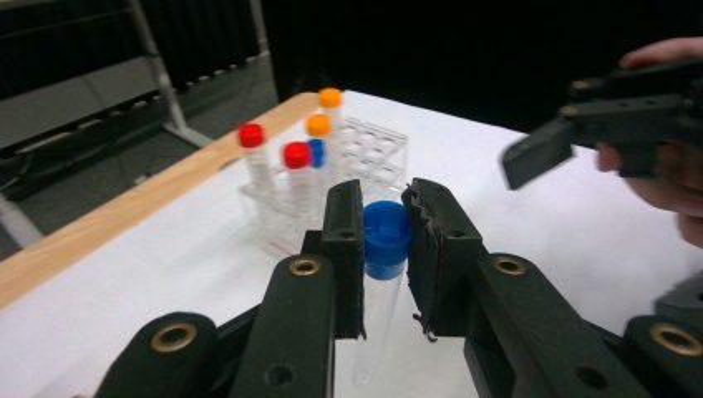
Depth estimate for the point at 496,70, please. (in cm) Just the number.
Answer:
89.2
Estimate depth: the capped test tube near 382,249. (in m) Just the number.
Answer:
0.086
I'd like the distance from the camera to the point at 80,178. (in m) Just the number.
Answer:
1.543
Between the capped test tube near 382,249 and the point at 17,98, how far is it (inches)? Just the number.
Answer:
68.6
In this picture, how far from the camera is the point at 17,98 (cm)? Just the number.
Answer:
128.6
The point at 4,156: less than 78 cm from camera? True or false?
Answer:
False.
